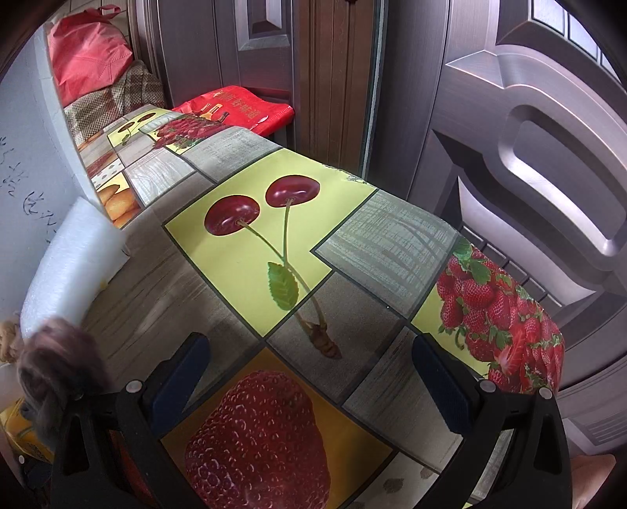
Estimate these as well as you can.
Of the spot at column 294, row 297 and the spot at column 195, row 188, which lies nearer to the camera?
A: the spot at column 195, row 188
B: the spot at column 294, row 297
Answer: B
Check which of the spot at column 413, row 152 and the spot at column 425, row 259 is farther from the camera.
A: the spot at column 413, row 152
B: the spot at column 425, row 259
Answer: A
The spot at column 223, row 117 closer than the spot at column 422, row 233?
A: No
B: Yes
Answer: A
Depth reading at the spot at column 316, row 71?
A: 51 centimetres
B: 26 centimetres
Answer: B
